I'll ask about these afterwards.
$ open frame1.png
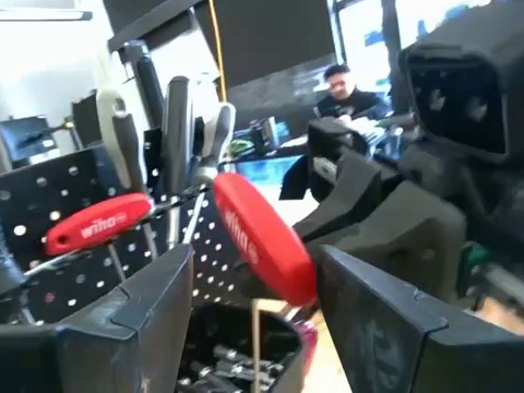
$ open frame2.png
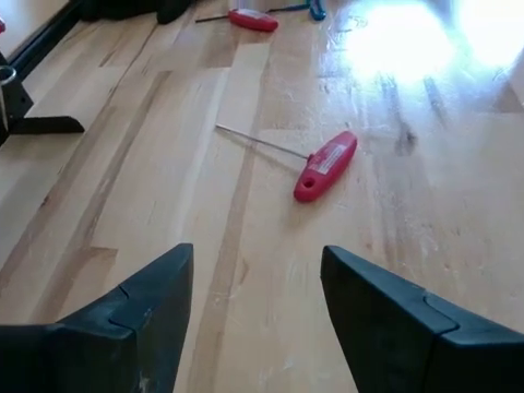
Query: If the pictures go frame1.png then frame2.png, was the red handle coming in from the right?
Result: no
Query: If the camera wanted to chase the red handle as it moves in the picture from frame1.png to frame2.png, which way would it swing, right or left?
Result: right
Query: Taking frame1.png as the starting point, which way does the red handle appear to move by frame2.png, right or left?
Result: right
